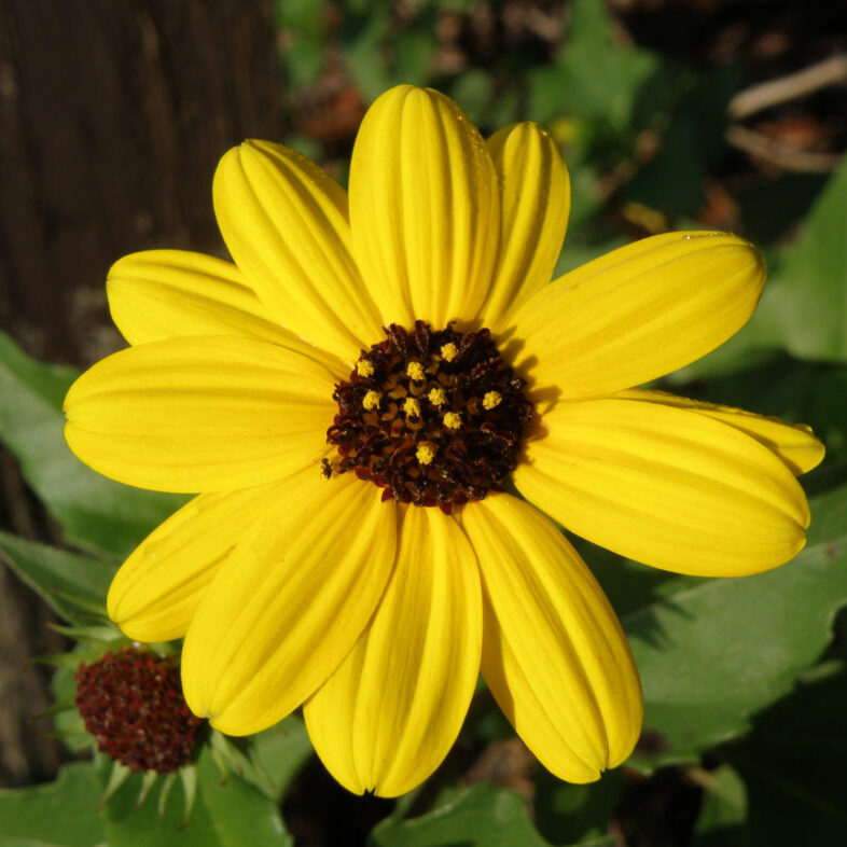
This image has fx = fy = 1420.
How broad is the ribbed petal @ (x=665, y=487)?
Just about 1.4 cm.
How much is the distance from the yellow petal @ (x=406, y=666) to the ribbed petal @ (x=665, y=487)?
Around 2.8 cm, point to point.
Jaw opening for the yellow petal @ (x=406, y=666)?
Probably around 1.1 cm.
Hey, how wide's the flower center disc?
Roughly 1.9 cm.
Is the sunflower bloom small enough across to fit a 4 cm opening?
no
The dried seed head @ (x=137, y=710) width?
About 1.3 cm.
